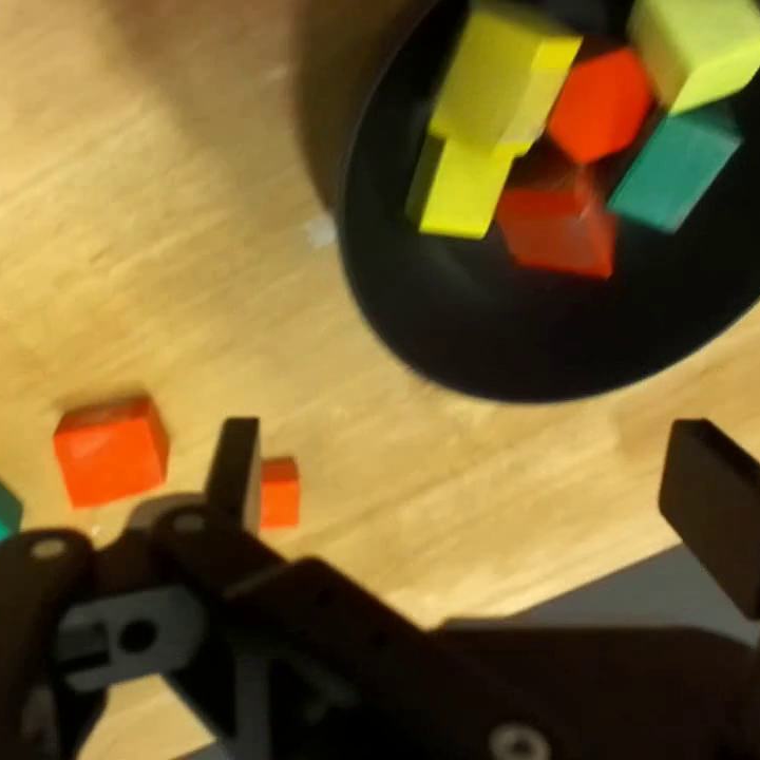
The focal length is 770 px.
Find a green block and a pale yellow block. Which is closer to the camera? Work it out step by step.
Green block: at (676, 170), depth ≈ 26.9 cm
Pale yellow block: at (697, 52), depth ≈ 23.2 cm
Compare the depths: 23.2 < 26.9
Answer: pale yellow block
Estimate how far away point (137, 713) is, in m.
0.484
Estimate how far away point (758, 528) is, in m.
0.129
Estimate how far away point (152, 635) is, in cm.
11.4
